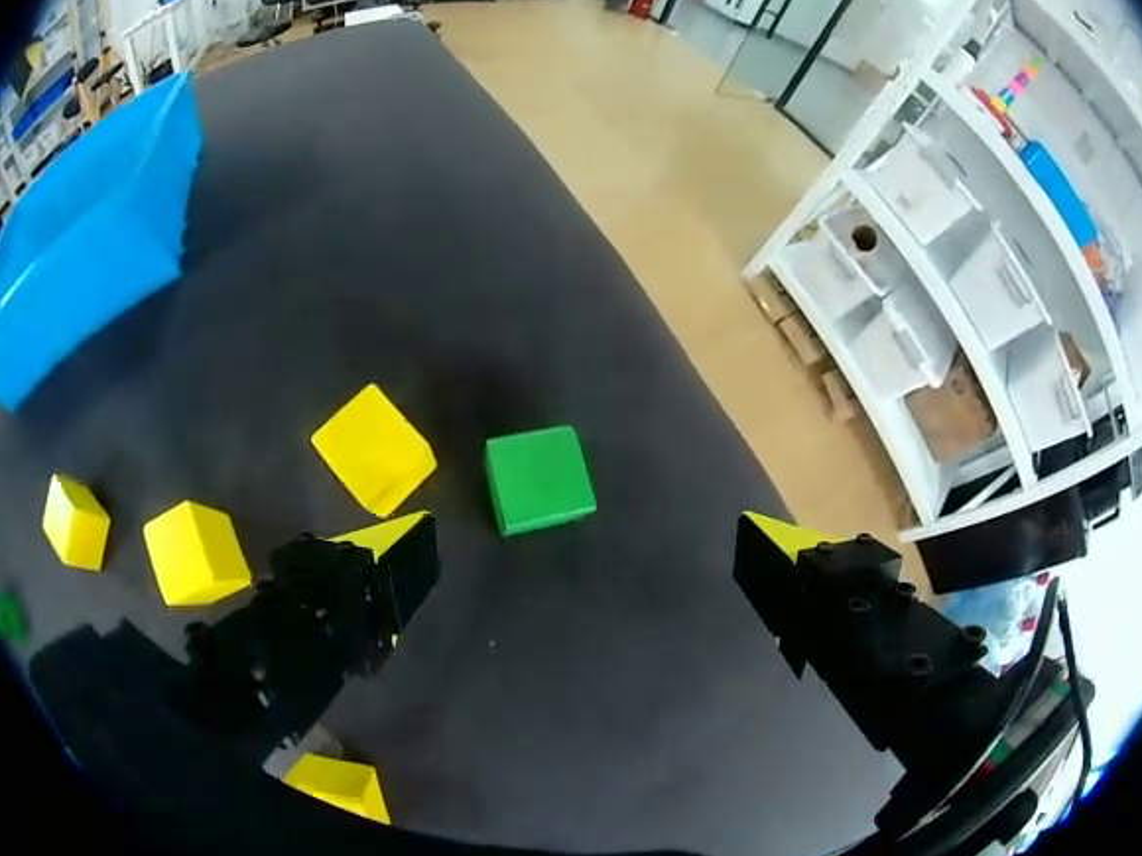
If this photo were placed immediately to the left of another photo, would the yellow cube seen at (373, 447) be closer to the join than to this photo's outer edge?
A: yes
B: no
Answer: B: no
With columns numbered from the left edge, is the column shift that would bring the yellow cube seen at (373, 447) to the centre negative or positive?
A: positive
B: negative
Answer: A: positive
